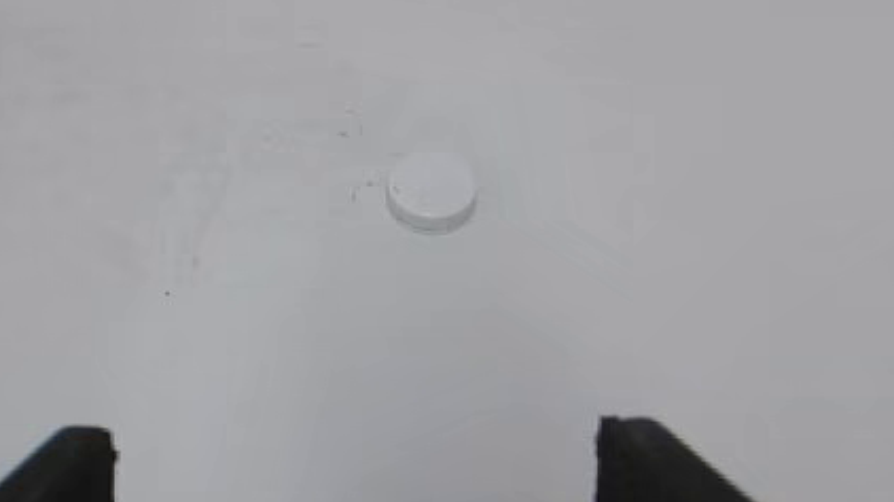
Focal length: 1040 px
- Width across the white cap at <431, 189>, please. Tell me briefly.
- Probably around 0.037 m.
- The white cap at <431, 189> — depth? Tell me briefly.
- Depth: 0.445 m.
